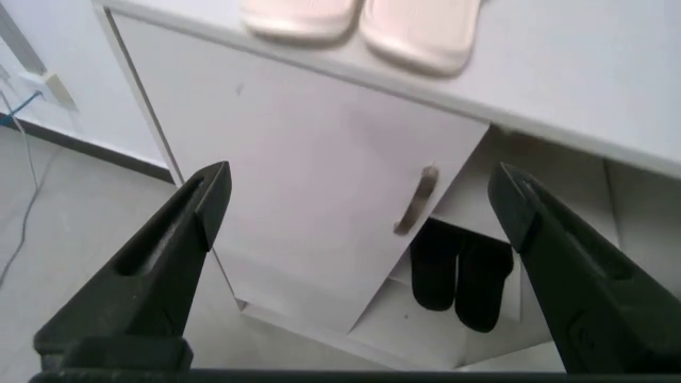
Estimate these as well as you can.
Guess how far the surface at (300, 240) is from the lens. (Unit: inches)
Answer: I'd estimate 17.9 in.
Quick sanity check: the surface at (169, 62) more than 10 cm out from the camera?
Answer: yes
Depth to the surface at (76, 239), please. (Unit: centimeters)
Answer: 97.5 cm from the camera.
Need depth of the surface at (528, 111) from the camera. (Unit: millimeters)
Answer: The camera is 209 mm from the surface at (528, 111).
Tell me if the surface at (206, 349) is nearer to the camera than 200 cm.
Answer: yes
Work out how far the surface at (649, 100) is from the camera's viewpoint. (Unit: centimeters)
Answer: Approximately 22.2 cm.
